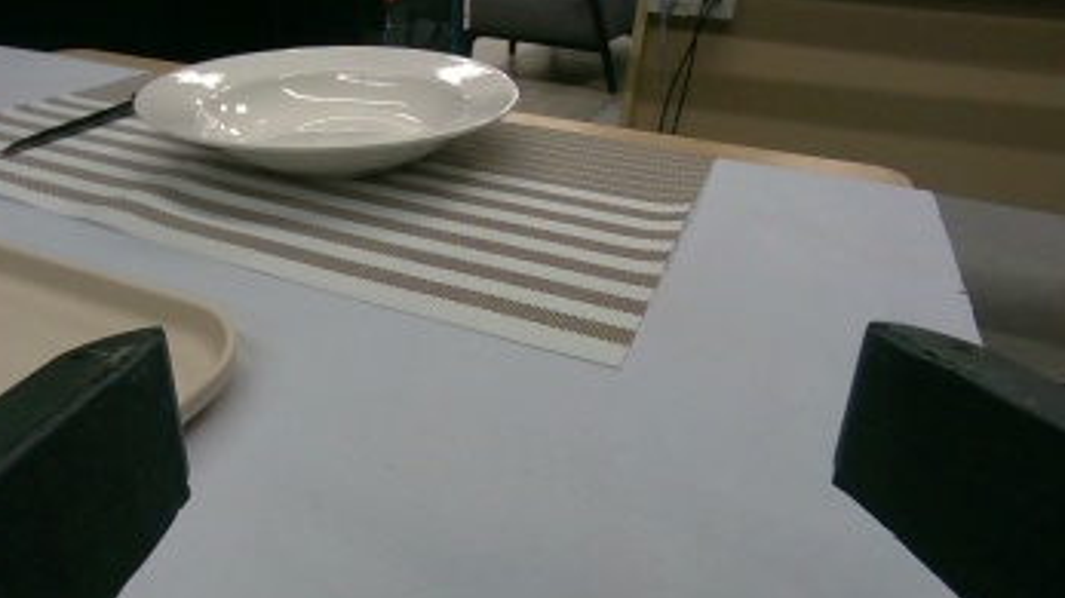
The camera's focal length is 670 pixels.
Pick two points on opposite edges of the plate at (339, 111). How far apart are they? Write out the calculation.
Actual size ≈ 19.2 cm
Opposite edges: (139, 111), (507, 111)
Apparent size = 507 − 139 = 368 px
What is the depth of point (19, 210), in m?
0.33
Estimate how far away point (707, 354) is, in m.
0.23
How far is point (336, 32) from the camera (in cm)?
137.7
